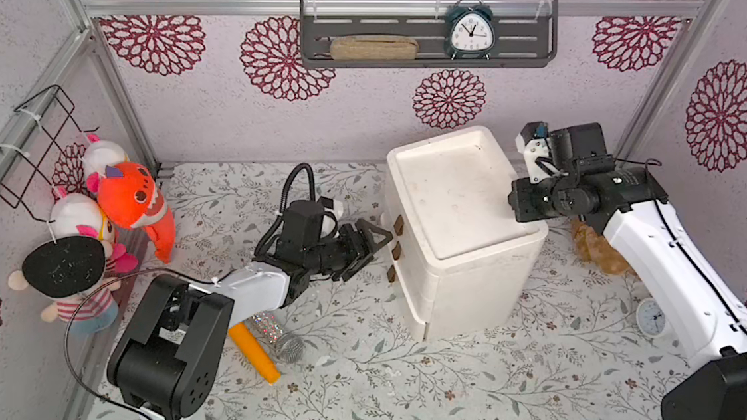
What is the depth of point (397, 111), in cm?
117.4
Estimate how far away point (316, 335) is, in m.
0.947
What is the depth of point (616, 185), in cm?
56.8
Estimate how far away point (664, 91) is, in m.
1.087
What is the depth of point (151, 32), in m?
1.007
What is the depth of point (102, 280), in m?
0.844
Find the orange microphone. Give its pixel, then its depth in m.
(245, 339), 0.920 m
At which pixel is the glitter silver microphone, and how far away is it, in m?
(283, 349), 0.886 m
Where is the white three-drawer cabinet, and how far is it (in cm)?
(467, 260), 76.0 cm
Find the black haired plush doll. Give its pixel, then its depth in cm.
(70, 270), 77.8 cm
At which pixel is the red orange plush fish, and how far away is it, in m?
(129, 197), 0.904 m
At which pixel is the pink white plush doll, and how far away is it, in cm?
(81, 215), 87.4 cm
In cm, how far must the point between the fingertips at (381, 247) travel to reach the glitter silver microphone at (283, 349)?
25.6
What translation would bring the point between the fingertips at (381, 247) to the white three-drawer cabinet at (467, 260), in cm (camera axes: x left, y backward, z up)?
-12.6, 17.2, -0.7
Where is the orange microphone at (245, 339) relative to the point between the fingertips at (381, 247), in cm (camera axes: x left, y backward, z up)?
25.4, 1.2, -17.0
